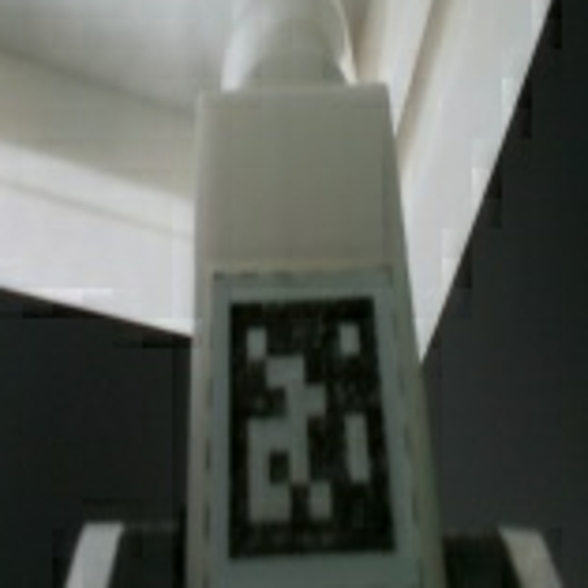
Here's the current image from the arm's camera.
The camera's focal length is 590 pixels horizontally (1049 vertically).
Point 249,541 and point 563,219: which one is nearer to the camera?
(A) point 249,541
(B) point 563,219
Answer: (A)
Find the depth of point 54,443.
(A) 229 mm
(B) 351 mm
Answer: (A)
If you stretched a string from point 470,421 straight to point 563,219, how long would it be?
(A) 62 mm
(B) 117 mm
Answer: (A)
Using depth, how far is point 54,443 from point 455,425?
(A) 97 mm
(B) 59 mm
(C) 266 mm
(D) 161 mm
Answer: (D)
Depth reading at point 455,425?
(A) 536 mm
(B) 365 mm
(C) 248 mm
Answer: (C)
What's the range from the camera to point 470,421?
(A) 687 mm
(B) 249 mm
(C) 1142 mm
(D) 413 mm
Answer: (B)
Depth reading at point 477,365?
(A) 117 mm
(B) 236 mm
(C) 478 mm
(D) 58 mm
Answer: (B)
